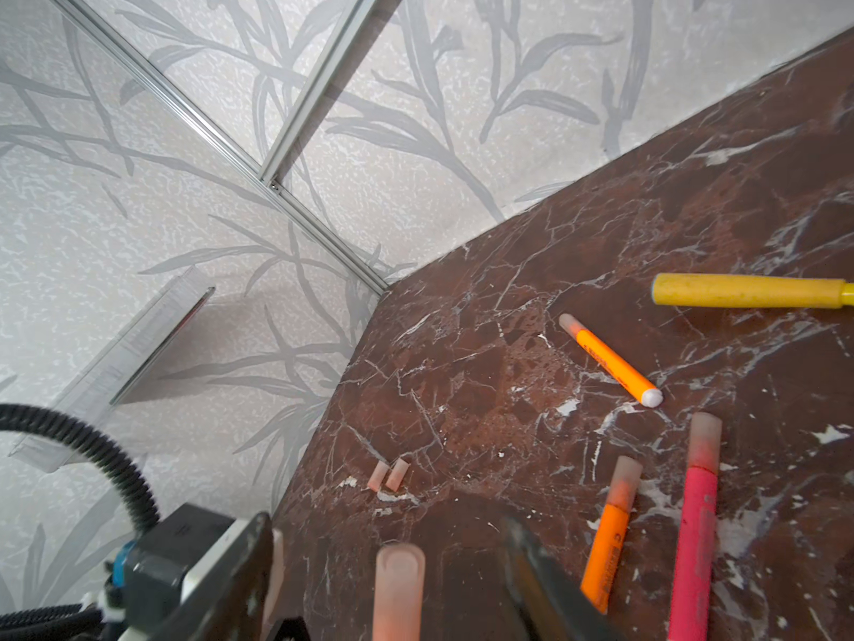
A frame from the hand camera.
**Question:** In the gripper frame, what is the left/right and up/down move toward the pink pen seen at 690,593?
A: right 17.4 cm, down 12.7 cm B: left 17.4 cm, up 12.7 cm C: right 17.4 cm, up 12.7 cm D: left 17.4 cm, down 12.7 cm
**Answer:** A: right 17.4 cm, down 12.7 cm

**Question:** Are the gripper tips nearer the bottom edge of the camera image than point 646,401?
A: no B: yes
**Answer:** B: yes

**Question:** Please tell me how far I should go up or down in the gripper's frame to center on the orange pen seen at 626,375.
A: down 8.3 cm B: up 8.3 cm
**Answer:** A: down 8.3 cm

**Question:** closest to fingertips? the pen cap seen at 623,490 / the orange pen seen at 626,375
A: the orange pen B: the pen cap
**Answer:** B: the pen cap

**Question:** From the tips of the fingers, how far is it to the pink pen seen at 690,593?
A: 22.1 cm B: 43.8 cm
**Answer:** A: 22.1 cm

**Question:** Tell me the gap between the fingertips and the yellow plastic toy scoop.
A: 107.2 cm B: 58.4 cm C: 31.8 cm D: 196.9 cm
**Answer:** C: 31.8 cm

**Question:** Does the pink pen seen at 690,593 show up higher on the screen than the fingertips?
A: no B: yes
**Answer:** A: no

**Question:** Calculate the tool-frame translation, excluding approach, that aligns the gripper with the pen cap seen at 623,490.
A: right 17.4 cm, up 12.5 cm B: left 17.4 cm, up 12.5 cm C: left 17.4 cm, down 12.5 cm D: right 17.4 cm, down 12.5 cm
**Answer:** D: right 17.4 cm, down 12.5 cm

